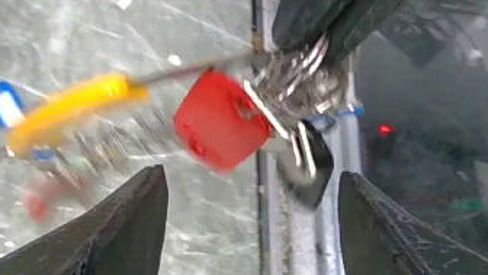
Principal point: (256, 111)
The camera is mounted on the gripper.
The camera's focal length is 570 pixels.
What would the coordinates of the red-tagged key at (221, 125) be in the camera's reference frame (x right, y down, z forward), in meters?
(-0.008, 0.003, 0.135)
